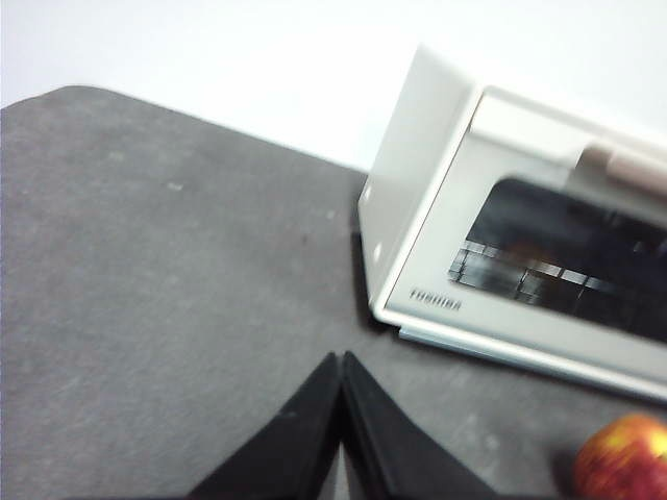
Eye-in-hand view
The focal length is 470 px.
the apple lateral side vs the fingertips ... right
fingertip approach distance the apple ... 0.109 m
